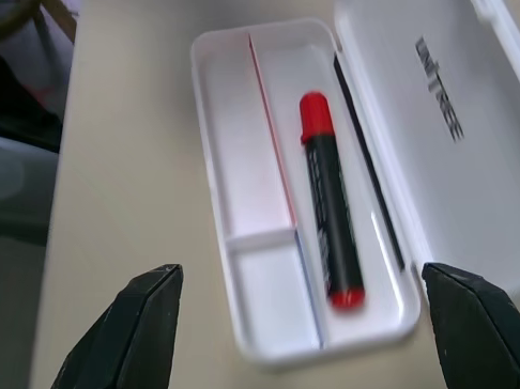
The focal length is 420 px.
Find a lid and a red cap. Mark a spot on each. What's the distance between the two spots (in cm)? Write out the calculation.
Lid: pixel (492, 188), depth ≈ 15.5 cm
Red cap: pixel (316, 119), depth ≈ 22.8 cm
Difference across the image ≈ 7.6 cm
Depth difference = 22.8 − 15.5 = 7.3 cm
Total distance = √(difference across the image² + depth difference²) = √(7.6² + 7.3²) = 10.5 cm
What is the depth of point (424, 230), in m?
0.196
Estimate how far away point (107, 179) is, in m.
0.228
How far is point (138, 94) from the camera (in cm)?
25.0
